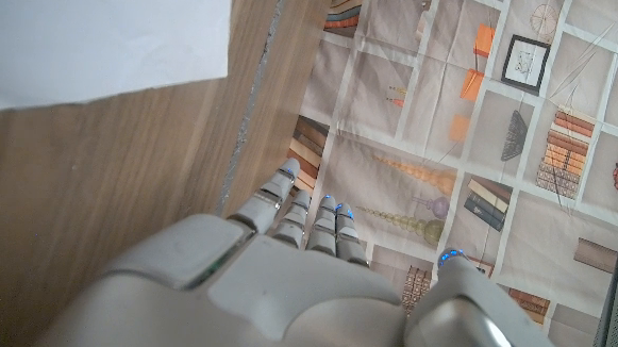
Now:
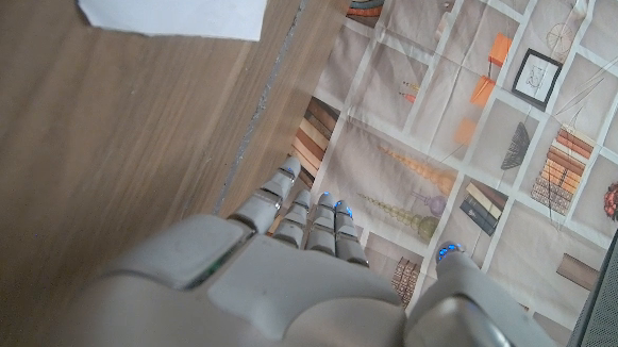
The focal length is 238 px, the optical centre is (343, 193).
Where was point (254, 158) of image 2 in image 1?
[243, 191]
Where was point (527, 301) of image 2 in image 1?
[546, 293]
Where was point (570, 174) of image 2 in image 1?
[574, 155]
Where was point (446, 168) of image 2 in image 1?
[444, 168]
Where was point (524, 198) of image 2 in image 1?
[530, 187]
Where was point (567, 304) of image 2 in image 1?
[589, 291]
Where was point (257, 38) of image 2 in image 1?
[225, 74]
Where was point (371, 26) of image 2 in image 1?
[350, 36]
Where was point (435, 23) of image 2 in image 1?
[414, 24]
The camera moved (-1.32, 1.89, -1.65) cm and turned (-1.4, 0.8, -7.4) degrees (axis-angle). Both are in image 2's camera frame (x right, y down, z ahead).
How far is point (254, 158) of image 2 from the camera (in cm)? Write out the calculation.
In image 1: (243, 191)
Lens distortion: small
With the camera's turn undone = (243, 191) rotated by (1.4, -0.8, 7.4) degrees = (240, 172)
Disparity in x = 240 - 254 = -14 px
Pixels from centre = 240 - 343 = -103 px
Depth = (focal length · move right - pixels from centre · move ahead) / disparity = (238 · (-1.32) - (-103) · (-1.65)) / (-14) = (-314.16 - 169.95) / (-14) = -484.11 / (-14) = 34.6 cm
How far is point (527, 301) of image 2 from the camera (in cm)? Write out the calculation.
In image 1: (546, 293)
Lens distortion: small, but non-square pixels can throw off triangulation
Depth by eye ≈ 59.6 cm
